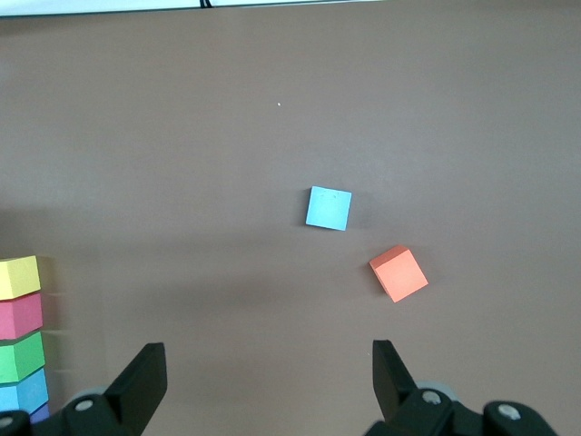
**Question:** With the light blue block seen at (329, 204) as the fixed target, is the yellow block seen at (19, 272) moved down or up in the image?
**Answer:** up

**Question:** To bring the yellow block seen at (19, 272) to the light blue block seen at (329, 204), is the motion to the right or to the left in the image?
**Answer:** right

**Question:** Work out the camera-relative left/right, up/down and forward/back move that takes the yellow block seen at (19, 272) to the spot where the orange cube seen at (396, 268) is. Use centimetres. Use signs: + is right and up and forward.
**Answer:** [60.5, 1.2, -2.9]

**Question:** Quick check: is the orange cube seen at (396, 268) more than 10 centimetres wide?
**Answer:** no

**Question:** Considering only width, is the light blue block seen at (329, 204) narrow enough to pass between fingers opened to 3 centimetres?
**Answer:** no

